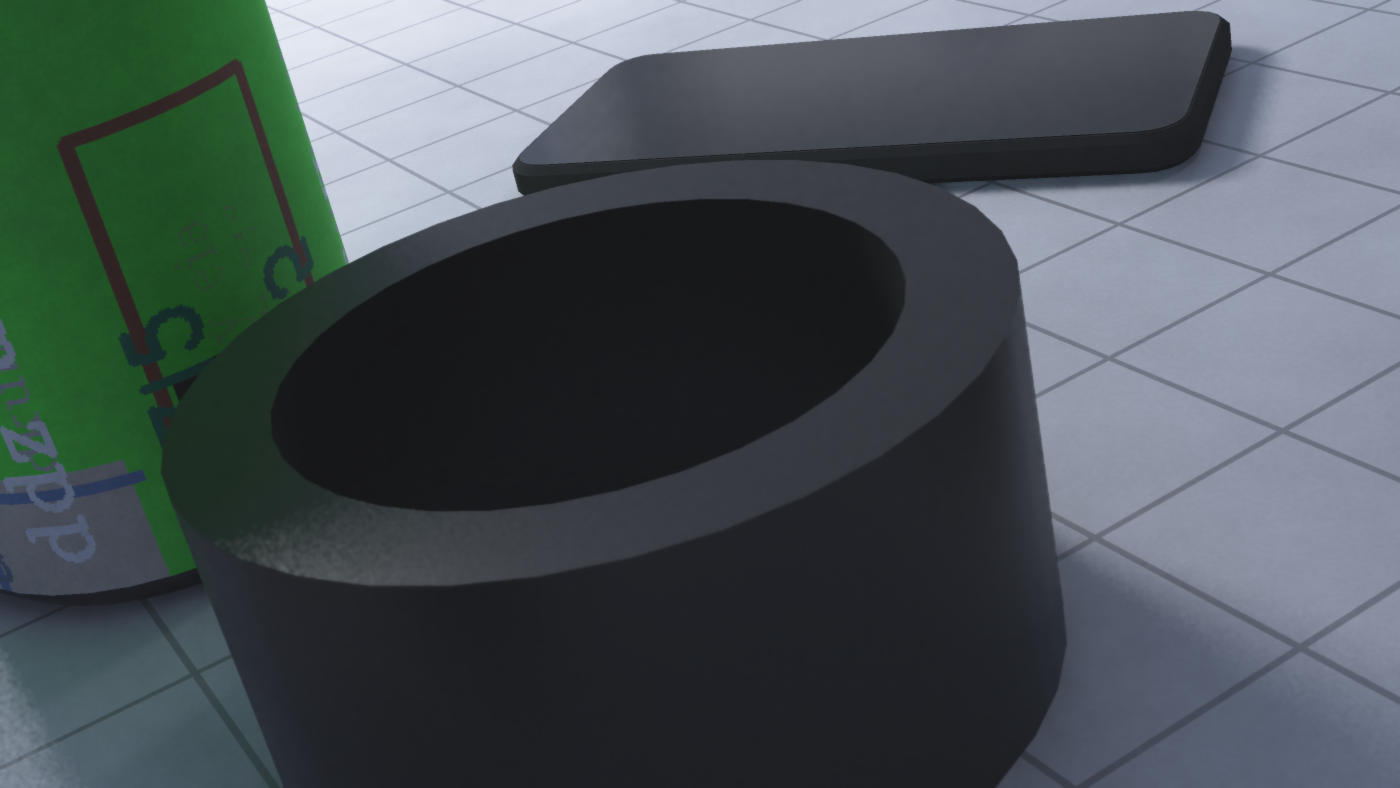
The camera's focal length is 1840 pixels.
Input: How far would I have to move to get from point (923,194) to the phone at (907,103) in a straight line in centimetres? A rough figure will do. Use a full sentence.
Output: Measured in 3D, the distance from point (923,194) to the phone at (907,103) is 15 cm.
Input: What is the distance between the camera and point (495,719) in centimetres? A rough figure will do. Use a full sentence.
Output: The distance from the camera to point (495,719) comes out to 18 cm.
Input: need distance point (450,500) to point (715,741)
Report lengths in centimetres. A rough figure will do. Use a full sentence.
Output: The straight-line distance between point (450,500) and point (715,741) is 8 cm.
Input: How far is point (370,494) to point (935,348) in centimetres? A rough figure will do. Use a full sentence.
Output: The vector from point (370,494) to point (935,348) has a length of 9 cm.
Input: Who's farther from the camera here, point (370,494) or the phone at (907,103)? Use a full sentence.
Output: In terms of distance to the camera, between point (370,494) and the phone at (907,103) the larger belongs to the phone at (907,103).
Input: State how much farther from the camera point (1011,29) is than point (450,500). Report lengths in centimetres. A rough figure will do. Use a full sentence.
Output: From the viewpoint, point (1011,29) is farther than point (450,500) by approximately 15 cm.
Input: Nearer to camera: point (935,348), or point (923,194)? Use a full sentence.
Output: Of point (935,348) and point (923,194), nearest the camera position is point (935,348).
